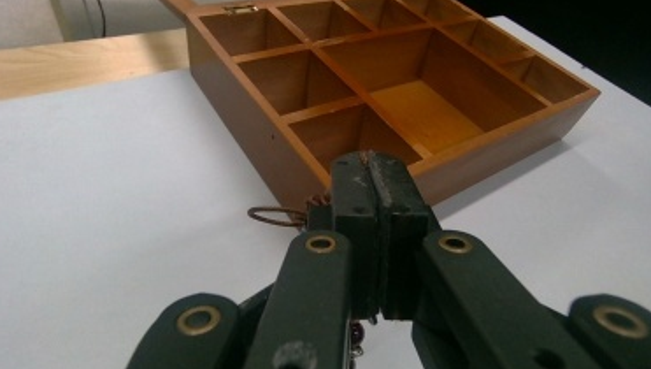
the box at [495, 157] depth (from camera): 26.0 centimetres
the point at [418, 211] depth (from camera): 8.2 centimetres
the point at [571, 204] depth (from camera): 28.1 centimetres
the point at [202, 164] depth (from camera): 24.8 centimetres
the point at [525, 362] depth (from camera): 4.8 centimetres
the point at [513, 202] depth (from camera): 27.2 centimetres
